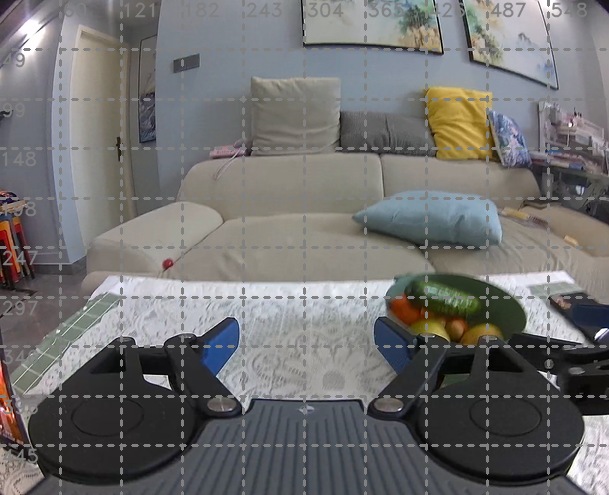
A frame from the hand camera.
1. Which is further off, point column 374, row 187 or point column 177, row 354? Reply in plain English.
Between point column 177, row 354 and point column 374, row 187, the one that lies farther from the camera is point column 374, row 187.
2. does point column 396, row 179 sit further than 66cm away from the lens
Yes.
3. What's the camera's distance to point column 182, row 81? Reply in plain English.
From the lens, point column 182, row 81 is about 131.2cm away.
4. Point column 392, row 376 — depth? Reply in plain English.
Looking through the camera, point column 392, row 376 is about 32.6cm away.
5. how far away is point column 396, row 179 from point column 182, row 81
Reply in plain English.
Taking depth into account, point column 182, row 81 and point column 396, row 179 are 131.5cm apart.
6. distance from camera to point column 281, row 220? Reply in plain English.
The estimated depth of point column 281, row 220 from the camera is 106.6cm.
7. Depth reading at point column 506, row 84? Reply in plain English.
The picture puts point column 506, row 84 at a depth of 118.6cm.
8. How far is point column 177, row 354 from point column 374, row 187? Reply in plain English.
The distance from point column 177, row 354 to point column 374, row 187 is 127.3cm.
